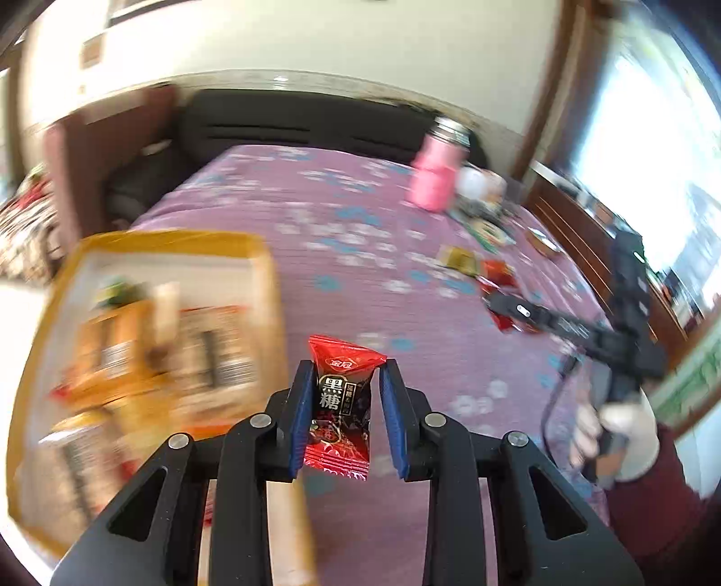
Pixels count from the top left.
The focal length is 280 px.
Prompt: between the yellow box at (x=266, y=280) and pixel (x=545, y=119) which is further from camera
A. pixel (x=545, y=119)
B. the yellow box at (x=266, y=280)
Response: A

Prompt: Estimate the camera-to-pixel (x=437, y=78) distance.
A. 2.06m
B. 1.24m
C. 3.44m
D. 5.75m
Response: B

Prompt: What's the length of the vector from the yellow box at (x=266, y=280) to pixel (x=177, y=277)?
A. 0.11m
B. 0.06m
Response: A

